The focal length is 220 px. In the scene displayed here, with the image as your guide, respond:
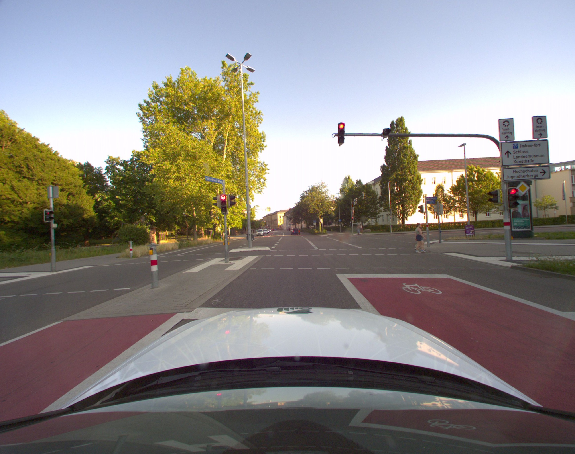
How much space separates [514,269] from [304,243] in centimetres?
1521

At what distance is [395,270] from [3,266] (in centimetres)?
2142

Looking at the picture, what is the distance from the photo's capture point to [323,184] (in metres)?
44.2

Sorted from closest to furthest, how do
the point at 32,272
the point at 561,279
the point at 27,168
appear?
the point at 561,279 < the point at 32,272 < the point at 27,168

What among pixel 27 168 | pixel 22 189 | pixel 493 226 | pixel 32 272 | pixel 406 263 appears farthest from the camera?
pixel 493 226

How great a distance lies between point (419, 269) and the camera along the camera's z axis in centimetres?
759

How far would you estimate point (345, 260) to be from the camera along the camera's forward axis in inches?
382

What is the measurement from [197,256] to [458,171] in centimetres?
6109

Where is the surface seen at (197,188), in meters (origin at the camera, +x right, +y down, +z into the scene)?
(-11.10, -4.37, 25.33)

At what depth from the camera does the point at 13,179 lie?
25720 mm

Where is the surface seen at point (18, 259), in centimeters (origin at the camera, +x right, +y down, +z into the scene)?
(-1748, 213, 1378)

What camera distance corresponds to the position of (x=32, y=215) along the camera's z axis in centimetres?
2401

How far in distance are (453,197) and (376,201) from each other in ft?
47.9

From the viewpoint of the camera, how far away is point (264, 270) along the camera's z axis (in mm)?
7756

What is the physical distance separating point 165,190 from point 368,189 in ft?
123

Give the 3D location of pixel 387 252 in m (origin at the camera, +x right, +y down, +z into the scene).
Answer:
(5.59, 1.56, 12.49)

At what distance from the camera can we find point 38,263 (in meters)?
14.5

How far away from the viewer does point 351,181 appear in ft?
178

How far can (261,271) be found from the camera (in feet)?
24.8

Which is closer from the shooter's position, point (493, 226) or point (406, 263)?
point (406, 263)

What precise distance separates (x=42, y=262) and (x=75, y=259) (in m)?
2.03

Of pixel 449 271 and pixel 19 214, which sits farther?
pixel 19 214

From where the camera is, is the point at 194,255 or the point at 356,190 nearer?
the point at 194,255
